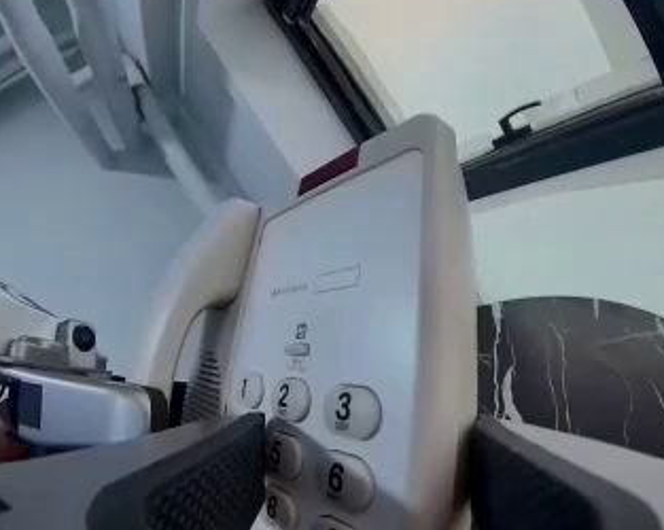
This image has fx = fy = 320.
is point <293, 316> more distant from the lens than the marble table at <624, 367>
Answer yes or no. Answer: no
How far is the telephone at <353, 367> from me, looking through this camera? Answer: approximately 9.0 centimetres
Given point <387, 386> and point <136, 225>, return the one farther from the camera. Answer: point <136, 225>
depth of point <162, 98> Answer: approximately 142.7 centimetres
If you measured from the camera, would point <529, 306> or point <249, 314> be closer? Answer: point <249, 314>
